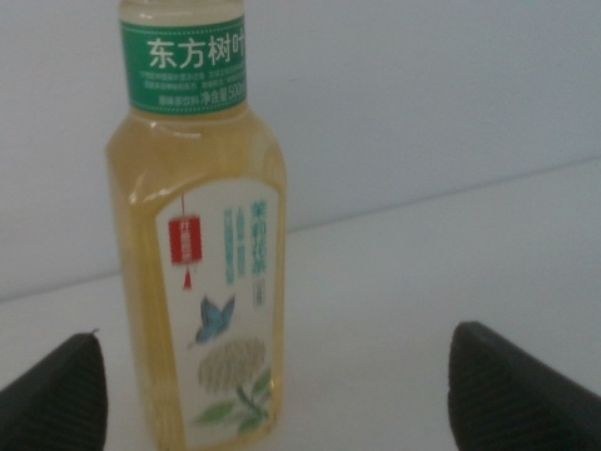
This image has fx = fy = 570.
**Question:** Suppose the green label at (184,60) gets nudged to the left in the picture; would it end up more centred?
**Answer:** no

**Question:** Going by the picture, should the bottle at (195,157) be shifted right or left to make it less off-centre?
**Answer:** right

